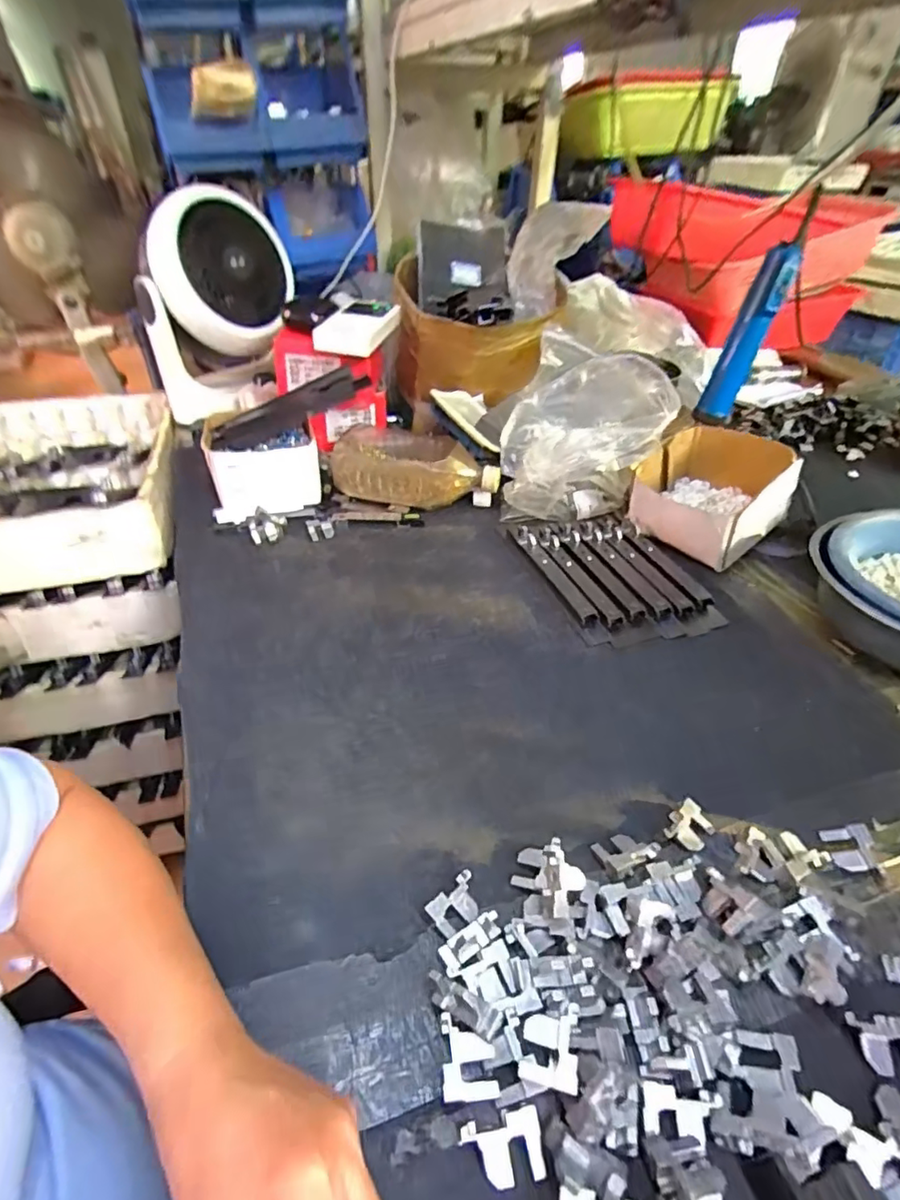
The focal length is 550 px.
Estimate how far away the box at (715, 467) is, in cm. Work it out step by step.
Edges: (649, 455), (779, 523)
True size ~ 16.6 cm
Apparent size = sqrt((779 - 649)**2 + (523 - 455)**2) = 147 px
Distance = focal length * true size / apparent size = 550 * 16.6 / 147 = 62.1 cm
